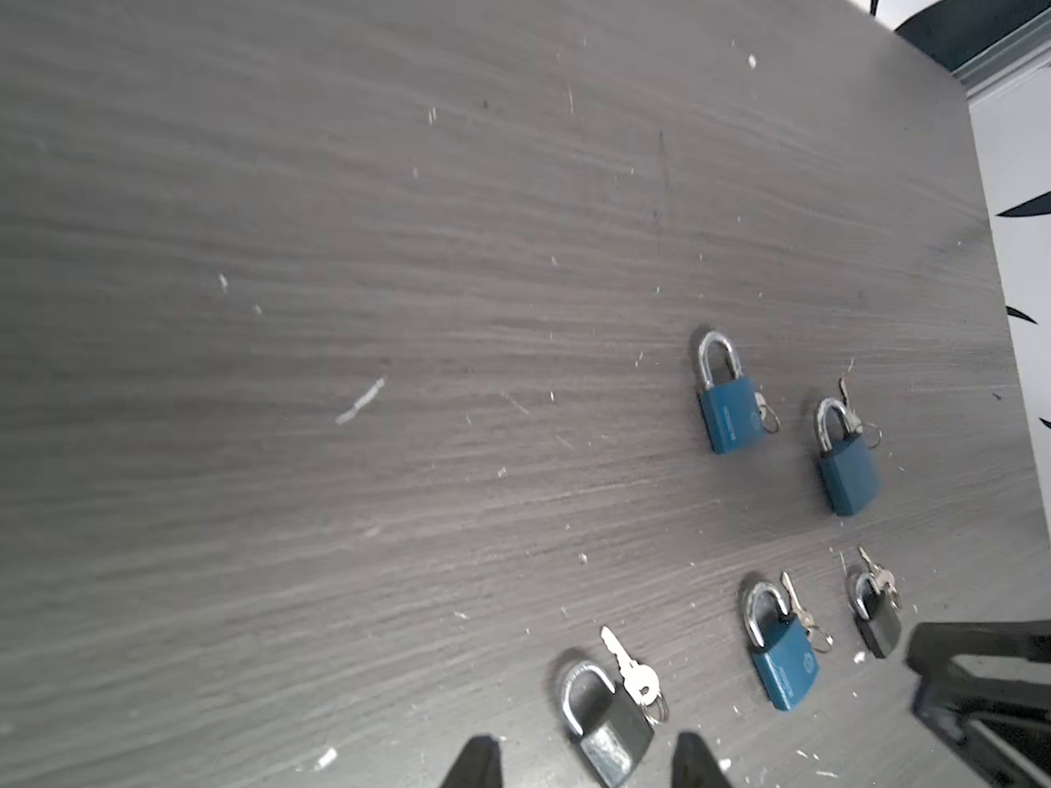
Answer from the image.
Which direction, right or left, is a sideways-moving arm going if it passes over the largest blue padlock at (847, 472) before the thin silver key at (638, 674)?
left
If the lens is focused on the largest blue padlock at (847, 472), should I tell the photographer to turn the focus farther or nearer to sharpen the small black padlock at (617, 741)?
nearer
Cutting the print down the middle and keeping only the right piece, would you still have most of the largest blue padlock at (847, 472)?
yes
